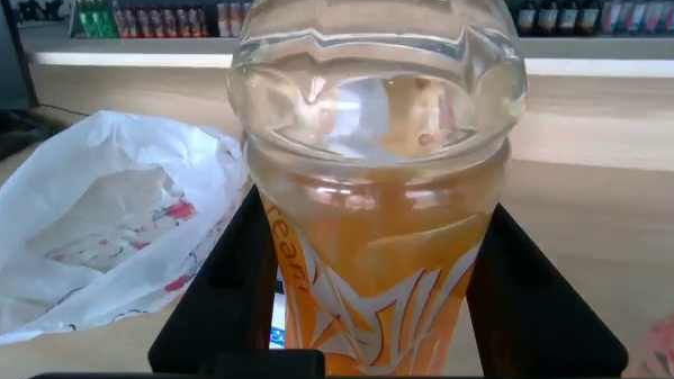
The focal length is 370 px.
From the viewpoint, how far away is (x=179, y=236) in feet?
1.24

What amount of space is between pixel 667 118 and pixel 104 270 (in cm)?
74.1

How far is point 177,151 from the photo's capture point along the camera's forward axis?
0.54 metres

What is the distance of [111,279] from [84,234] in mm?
179

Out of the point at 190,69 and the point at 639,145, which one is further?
the point at 190,69

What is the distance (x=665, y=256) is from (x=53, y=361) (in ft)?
2.00

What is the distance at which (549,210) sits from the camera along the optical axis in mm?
468

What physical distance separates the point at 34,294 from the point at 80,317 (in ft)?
0.36

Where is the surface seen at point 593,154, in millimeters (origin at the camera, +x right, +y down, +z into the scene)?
(385, -52, 548)

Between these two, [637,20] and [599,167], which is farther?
[637,20]

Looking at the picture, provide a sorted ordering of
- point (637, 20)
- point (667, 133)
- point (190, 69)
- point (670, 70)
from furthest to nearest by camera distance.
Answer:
point (637, 20) → point (190, 69) → point (667, 133) → point (670, 70)

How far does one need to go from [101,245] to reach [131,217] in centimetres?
5.9

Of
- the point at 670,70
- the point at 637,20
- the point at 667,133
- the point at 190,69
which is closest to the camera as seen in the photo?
the point at 670,70

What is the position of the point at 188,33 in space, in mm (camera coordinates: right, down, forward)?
(-780, -822, 1936)

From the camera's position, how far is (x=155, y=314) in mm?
348

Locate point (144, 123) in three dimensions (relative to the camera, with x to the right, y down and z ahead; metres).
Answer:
(-0.269, -0.093, 0.517)

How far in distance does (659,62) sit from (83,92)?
946 mm

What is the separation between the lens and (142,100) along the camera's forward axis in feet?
2.41

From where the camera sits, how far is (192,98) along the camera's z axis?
2.291 feet

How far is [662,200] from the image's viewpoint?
0.47 m

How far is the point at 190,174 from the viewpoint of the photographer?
0.52 metres

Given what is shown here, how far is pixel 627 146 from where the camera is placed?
529 mm

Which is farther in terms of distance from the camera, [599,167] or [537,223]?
[599,167]
